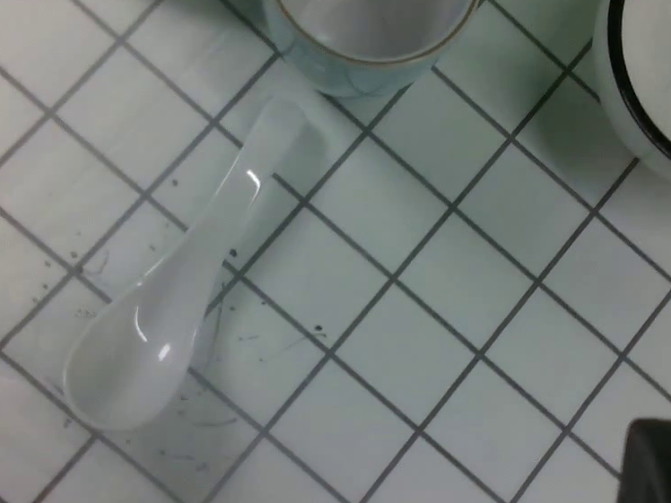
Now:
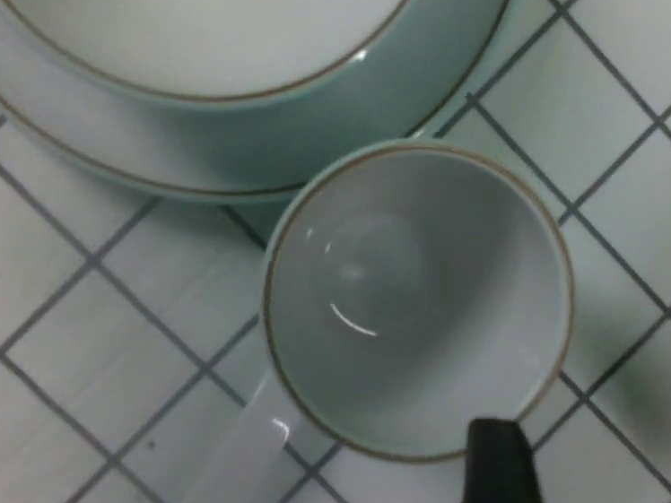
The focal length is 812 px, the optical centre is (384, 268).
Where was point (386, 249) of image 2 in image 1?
[345, 27]
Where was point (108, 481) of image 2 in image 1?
[142, 211]
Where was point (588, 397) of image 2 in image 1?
[514, 137]
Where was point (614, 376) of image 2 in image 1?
[531, 120]
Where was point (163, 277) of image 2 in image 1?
[175, 52]
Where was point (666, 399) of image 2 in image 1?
[575, 137]
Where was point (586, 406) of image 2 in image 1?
[513, 145]
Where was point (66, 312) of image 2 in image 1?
[102, 80]
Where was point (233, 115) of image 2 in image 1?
out of view
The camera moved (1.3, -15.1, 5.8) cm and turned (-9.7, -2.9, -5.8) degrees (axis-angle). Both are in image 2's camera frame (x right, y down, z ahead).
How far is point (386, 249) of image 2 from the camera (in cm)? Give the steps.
Match in image 1: (345, 27)
Lens distortion: small
Corrected for the turn = (345, 27) rotated by (9.7, 2.9, 5.8) degrees = (418, -133)
Shift in y = -133 - 249 = -382 px
Pixels from centre = -133 - 268 = -401 px
Depth = (focal length * move down - pixels from centre * move ahead) / shift = (812 * (-15.1) - (-401) * 5.8) / (-382) = (-12261.2 - (-2325.8)) / (-382) = -9935.4 / (-382) = 26.0 cm
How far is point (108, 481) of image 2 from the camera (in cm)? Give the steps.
Match in image 1: (142, 211)
Lens distortion: small
Corrected for the turn = (142, 211) rotated by (9.7, 2.9, 5.8) degrees = (194, 49)
Shift in y = 49 - 481 = -432 px
Pixels from centre = 49 - 268 = -219 px
Depth = (focal length * move down - pixels from centre * move ahead) / shift = (812 * (-15.1) - (-219) * 5.8) / (-432) = (-12261.2 - (-1270.2)) / (-432) = -10991 / (-432) = 25.4 cm
